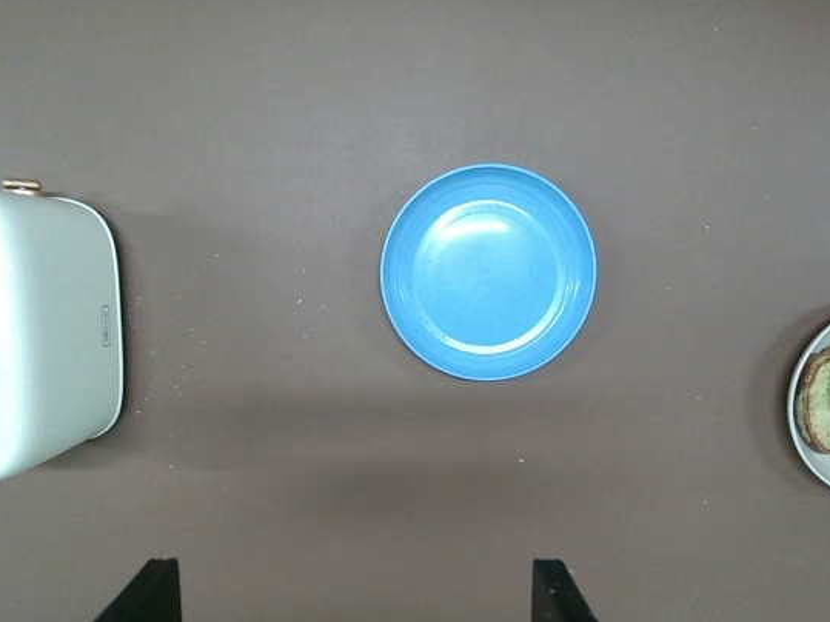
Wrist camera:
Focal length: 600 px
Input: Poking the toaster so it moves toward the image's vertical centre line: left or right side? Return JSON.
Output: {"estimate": "left"}
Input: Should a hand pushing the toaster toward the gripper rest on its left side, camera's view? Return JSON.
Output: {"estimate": "yes"}
